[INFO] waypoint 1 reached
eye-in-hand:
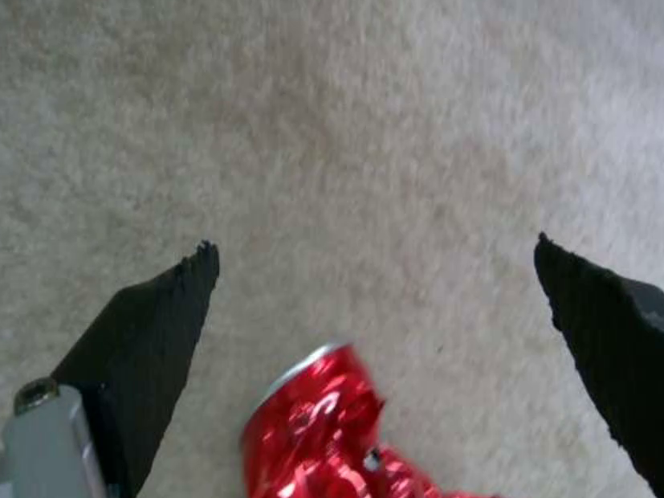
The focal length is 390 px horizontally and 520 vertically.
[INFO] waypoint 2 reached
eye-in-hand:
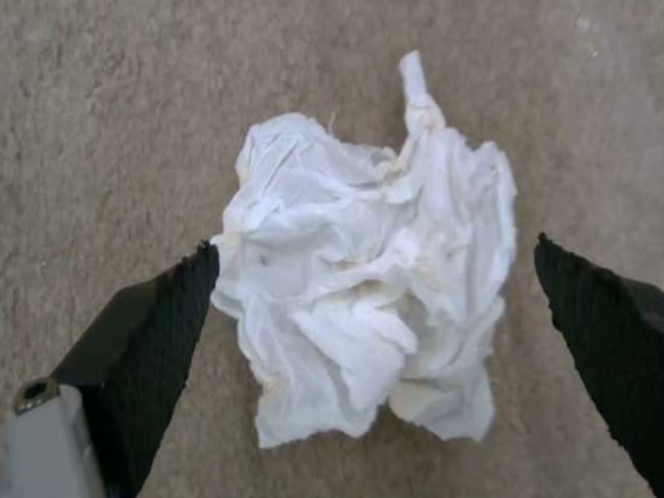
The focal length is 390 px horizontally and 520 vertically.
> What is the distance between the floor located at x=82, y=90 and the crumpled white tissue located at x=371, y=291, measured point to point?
Approx. 13.0 cm.
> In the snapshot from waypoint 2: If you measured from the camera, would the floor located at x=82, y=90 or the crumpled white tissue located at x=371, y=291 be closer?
The crumpled white tissue.
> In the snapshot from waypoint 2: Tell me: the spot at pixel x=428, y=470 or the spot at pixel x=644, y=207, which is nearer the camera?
The spot at pixel x=428, y=470.
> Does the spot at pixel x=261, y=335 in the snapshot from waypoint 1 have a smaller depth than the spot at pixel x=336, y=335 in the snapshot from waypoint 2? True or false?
False.
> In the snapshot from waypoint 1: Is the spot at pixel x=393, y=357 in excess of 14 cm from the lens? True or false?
True.
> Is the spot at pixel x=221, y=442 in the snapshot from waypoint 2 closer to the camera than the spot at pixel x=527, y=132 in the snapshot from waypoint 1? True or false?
True.
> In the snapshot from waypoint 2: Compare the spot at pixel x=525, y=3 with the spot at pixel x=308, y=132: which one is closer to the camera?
The spot at pixel x=308, y=132.
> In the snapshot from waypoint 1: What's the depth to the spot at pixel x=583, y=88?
Approx. 38.0 cm.
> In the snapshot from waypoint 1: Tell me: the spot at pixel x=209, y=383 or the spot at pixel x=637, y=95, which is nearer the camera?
The spot at pixel x=209, y=383.
